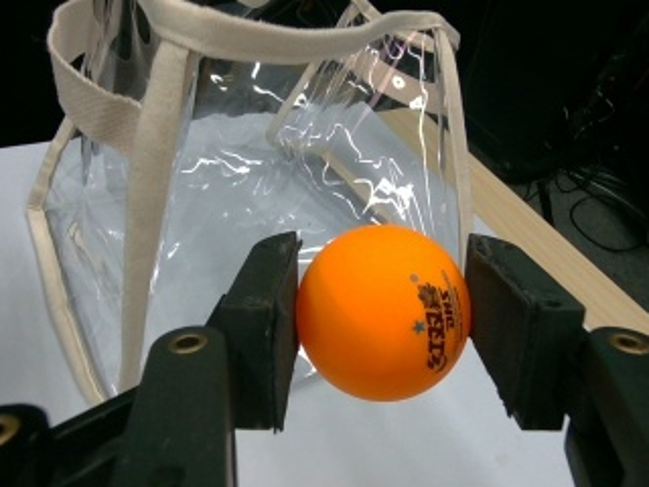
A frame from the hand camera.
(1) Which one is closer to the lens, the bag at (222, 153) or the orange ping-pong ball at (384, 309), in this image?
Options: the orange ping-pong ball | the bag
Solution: the orange ping-pong ball
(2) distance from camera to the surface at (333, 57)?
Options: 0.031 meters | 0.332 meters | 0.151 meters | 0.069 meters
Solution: 0.151 meters
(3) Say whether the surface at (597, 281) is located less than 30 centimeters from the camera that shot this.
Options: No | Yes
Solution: No
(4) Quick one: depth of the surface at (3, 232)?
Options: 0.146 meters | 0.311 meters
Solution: 0.311 meters
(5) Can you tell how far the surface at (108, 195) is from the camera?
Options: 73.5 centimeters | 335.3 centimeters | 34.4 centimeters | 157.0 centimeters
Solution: 34.4 centimeters
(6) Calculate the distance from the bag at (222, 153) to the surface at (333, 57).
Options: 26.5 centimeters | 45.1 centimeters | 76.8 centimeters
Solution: 26.5 centimeters
